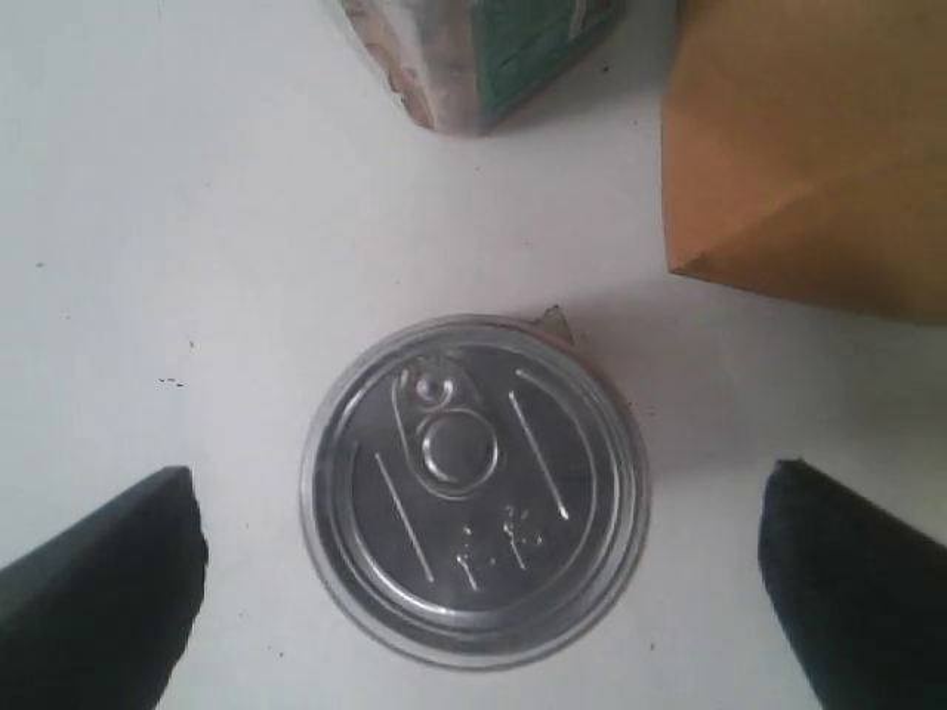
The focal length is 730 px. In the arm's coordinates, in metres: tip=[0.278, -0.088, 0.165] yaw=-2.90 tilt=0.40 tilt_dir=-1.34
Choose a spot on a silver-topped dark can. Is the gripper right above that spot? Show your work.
Silver-topped dark can: at (474, 493)
Spot straight below the gripper: (478, 479)
Error right in the picture ≈ -0.001 m
Error up in the picture ≈ -0.003 m
Picture right, in the arm's axes = (cos(yaw), sin(yaw)) = (cos(-2.90), sin(-2.90)) = (-0.971, -0.239)
Picture up, in the arm's axes = (-sin(yaw), cos(yaw)) = (0.239, -0.971)
Move = error right * picture right + error up * picture up = -0.001 * (-0.971, -0.239) + (-0.003) * (0.239, -0.971) = (0.000, 0.003) m
Target = tip + move = (0.278, -0.088) + (0.000, 0.003) = (0.278, -0.085) m
Distance to move = sqrt(0.000^2 + 0.003^2) = 0.003 m
Lined up (within 0.02 m)? 0.003 < 0.02, so yes
